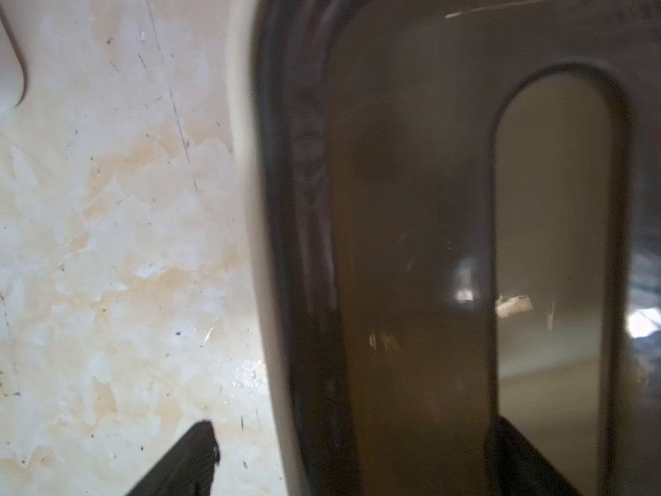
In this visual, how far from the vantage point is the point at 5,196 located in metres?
0.173

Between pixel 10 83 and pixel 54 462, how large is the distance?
18.9 cm

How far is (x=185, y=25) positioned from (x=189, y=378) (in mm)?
146

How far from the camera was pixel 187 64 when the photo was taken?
141mm

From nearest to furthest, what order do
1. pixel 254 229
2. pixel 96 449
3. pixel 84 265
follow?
pixel 254 229 < pixel 84 265 < pixel 96 449

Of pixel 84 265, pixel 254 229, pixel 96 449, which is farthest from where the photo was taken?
pixel 96 449

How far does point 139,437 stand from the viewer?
0.614 ft

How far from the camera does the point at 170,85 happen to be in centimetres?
14.4

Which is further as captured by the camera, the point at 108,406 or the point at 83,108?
the point at 108,406

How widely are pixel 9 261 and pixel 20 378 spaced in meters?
0.062

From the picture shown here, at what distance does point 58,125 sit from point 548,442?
246mm

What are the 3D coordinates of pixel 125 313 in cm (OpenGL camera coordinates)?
(-10.0, -3.0, -17.2)

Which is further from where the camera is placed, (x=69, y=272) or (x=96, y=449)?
(x=96, y=449)

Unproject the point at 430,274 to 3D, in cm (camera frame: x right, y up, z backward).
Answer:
(4.0, -1.0, -13.6)

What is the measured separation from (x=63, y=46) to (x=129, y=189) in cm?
6.0

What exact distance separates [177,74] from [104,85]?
3.5 centimetres

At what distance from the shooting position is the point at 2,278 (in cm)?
18.4

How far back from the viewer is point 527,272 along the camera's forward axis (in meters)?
0.130

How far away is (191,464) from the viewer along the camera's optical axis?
8.7 cm

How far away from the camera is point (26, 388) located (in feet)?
0.646

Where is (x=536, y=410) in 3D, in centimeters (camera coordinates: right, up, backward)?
(8.4, -6.2, -13.8)

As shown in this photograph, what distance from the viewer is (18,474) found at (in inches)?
8.37

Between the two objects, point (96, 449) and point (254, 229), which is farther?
point (96, 449)
